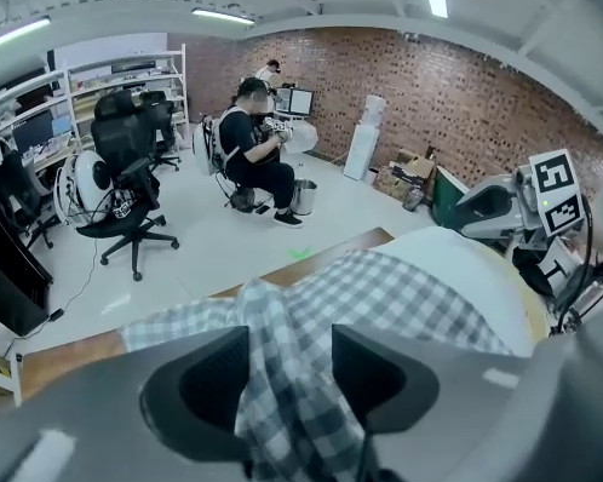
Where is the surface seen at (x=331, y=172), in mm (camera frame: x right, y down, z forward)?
(454, -1033, 2672)

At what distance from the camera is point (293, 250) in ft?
4.661

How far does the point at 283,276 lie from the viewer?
1.260 ft

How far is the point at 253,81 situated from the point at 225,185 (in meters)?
1.156

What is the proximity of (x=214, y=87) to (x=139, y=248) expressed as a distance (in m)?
4.546

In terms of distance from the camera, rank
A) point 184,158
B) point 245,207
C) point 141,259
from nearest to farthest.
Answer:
1. point 141,259
2. point 245,207
3. point 184,158

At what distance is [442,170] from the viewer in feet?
6.360

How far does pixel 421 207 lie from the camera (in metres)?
2.430

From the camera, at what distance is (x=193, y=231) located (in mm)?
1355

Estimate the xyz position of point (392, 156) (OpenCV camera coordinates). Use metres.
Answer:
(1.352, -1.226, 2.421)

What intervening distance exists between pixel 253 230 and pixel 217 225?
1.034ft

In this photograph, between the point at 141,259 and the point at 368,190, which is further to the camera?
the point at 368,190

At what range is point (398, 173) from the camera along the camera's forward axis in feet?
7.358

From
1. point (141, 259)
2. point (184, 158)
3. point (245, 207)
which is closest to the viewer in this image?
point (141, 259)

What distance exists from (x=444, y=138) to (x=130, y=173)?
321.3cm

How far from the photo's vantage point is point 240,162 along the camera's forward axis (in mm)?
1262

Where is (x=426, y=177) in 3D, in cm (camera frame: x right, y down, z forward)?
(162.0, -80.5, 205.6)

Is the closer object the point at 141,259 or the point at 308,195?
the point at 141,259

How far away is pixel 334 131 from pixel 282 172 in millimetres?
2031

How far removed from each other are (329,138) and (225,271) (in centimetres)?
271.3

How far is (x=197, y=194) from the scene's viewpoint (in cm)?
173.5

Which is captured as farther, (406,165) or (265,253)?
(406,165)

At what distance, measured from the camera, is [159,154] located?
1913 millimetres
